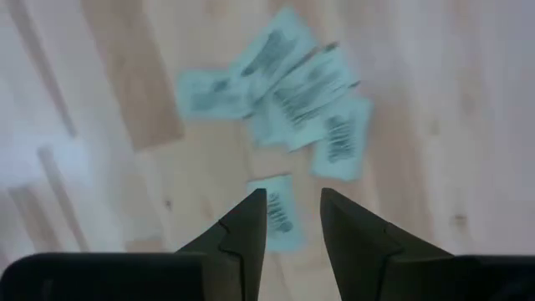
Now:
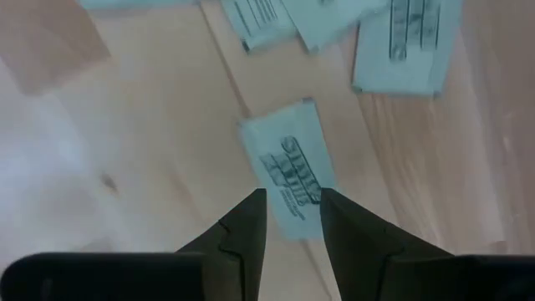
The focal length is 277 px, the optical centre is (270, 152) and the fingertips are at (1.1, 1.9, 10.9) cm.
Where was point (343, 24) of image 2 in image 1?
[307, 142]
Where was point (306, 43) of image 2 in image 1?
[289, 148]
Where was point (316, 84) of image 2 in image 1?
[291, 169]
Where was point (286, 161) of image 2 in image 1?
[271, 204]
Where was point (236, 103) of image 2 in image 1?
[247, 171]
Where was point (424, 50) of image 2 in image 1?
[347, 159]
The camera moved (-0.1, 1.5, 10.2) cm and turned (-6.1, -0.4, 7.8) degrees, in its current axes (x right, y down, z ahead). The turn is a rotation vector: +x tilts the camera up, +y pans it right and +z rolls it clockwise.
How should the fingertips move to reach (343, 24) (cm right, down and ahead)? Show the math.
Same point in image 1: (307, 142)
Lens distortion: small
Without the rotation = (307, 142) rotated by (6.1, 0.4, -7.8) degrees = (306, 107)
Disparity in y = 107 − 24 = 83 px
Pixels from centre = 107 − 152 = -45 px
Depth = (focal length × move down − pixels from centre × move ahead) ÷ disparity = (277 × 1.5 − (-45) × 10.2) ÷ 83 = (415.5 − (-459)) ÷ 83 = 874.5 ÷ 83 = 10.5 cm
Right of the camera = (x − centre x) × depth ÷ focal length = (343 − 270) × 10.5 ÷ 277 = 2.8 cm
Down from the camera = (y − centre y) × depth ÷ focal length = (24 − 152) × 10.5 ÷ 277 = -4.9 cm
From the fingertips = (right, down, depth) − fingertips = (2.8, -4.9, 10.5) − (1.1, 1.9, 10.9) = (1.7, -6.8, -0.4) cm
Is that point where the fingertips would close? no
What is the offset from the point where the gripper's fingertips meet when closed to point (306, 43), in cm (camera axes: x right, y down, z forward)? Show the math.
Same point in image 1: (289, 148)
Lens distortion: small
Without the rotation = (289, 148) rotated by (6.1, 0.4, -7.8) degrees = (288, 116)
Disparity in y = 116 − 43 = 73 px
Pixels from centre = 116 − 152 = -36 px
Depth = (focal length × move down − pixels from centre × move ahead) ÷ disparity = (277 × 1.5 − (-36) × 10.2) ÷ 73 = (415.5 − (-367.2)) ÷ 73 = 782.7 ÷ 73 = 10.7 cm
Right of the camera = (x − centre x) × depth ÷ focal length = (306 − 270) × 10.7 ÷ 277 = 1.4 cm
Down from the camera = (y − centre y) × depth ÷ focal length = (43 − 152) × 10.7 ÷ 277 = -4.2 cm
From the fingertips = (right, down, depth) − fingertips = (1.4, -4.2, 10.7) − (1.1, 1.9, 10.9) = (0.3, -6.1, -0.2) cm
Is that point where the fingertips would close? no
